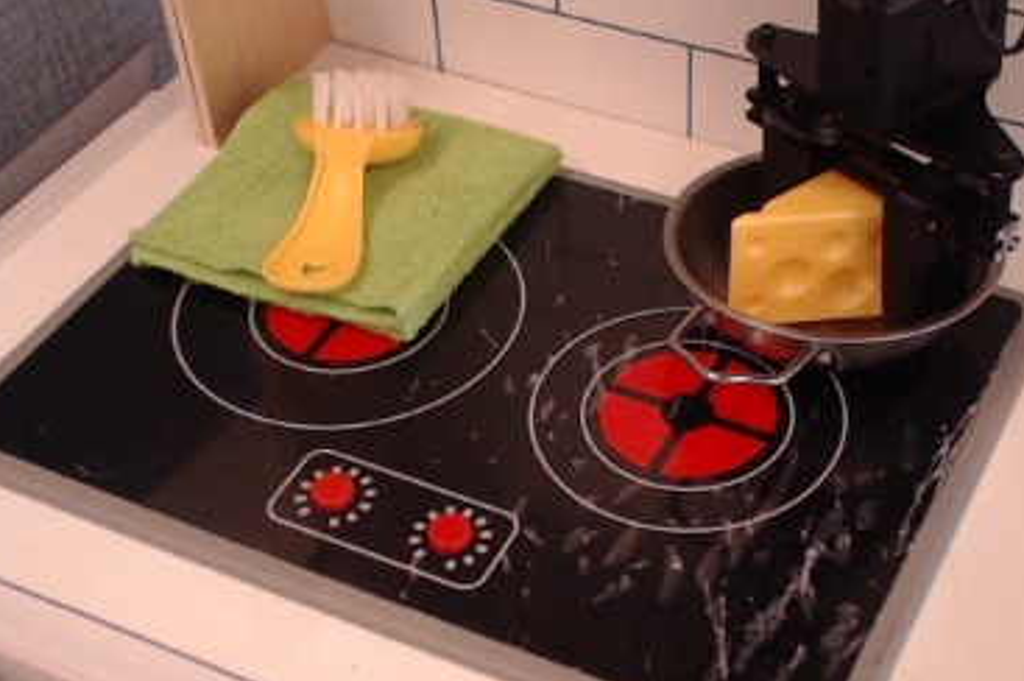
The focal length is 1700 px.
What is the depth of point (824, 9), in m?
0.454
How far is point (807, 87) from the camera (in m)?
0.478
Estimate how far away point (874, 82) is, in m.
0.451
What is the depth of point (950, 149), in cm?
44.7
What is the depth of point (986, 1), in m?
0.455
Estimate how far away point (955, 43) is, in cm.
45.6
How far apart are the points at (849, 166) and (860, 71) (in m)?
0.040
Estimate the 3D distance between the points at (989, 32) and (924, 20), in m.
0.028
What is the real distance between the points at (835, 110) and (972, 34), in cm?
4.1
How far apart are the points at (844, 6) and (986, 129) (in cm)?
5.0
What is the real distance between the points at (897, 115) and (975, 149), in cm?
2.4
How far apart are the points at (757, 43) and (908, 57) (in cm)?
6.2
